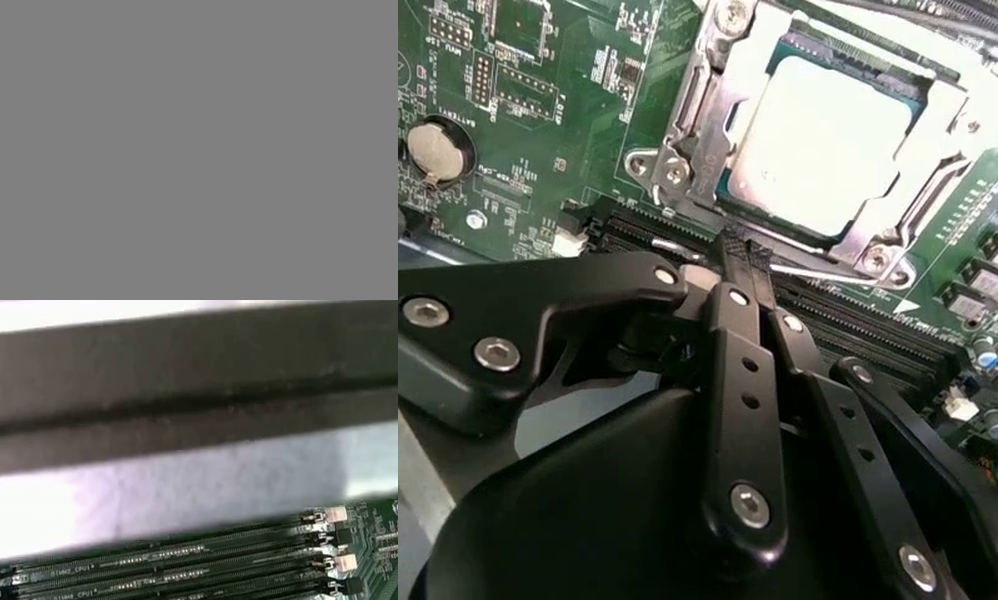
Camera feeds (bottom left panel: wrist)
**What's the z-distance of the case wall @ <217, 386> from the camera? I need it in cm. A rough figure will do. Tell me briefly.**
Seen from the camera, the case wall @ <217, 386> lies at a depth of 3 cm.

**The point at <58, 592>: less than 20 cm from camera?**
Yep

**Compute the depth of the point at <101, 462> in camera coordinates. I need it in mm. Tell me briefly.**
Along the camera's viewing axis, the point at <101, 462> is 33 mm out.

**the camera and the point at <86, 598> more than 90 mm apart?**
Yep

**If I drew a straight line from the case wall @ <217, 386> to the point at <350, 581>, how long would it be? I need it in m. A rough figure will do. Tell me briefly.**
Measured point to point, the case wall @ <217, 386> and the point at <350, 581> are 0.16 m apart.

